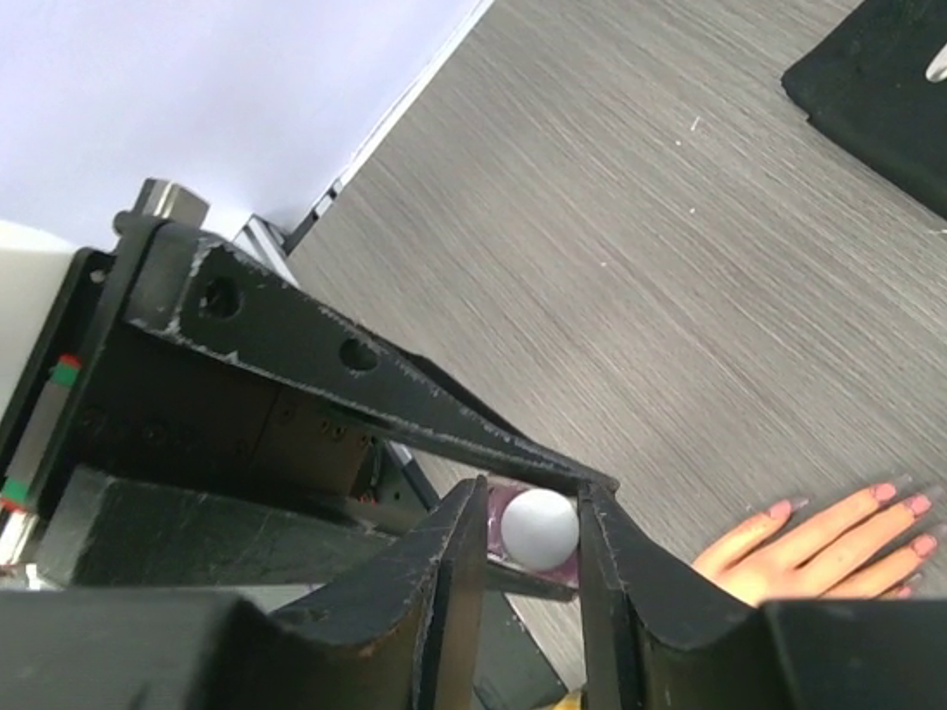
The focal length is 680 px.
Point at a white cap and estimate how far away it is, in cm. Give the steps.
Pixel: (540, 526)
Edges: (539, 489), (539, 569)
Apparent span = 569 - 489 = 80 px
Real span ~ 1.7 cm
Distance = focal length * real span / apparent span = 680 * 1.7 / 80 = 14.4 cm
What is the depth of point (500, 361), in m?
0.526
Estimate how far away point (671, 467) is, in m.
0.451
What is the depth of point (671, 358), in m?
0.463
